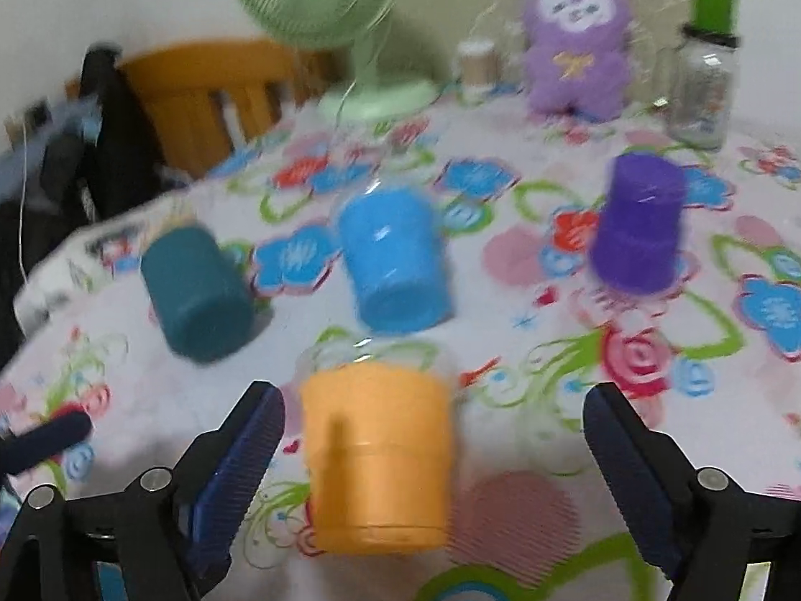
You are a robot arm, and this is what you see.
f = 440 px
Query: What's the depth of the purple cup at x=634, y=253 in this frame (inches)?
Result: 10.0
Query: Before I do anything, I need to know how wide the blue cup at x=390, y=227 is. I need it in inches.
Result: 2.3
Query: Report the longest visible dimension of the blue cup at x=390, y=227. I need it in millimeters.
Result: 91
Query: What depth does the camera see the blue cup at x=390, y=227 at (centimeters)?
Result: 25.5
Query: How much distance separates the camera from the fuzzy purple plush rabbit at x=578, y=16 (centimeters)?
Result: 44.5
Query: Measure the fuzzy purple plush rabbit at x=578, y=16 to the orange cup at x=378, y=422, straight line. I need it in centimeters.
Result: 50.0
